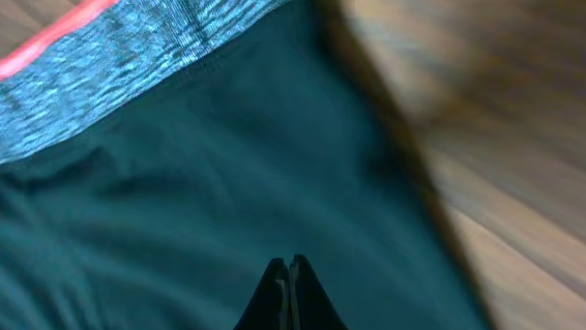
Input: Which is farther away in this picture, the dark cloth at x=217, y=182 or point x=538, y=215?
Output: the dark cloth at x=217, y=182
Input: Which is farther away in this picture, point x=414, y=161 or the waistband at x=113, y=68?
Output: the waistband at x=113, y=68
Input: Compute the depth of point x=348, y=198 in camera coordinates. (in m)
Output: 0.128 m
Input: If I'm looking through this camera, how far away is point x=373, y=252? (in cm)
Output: 13.3 cm
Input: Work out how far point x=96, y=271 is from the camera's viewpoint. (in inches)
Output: 7.9 in
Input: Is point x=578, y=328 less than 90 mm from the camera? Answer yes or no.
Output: no
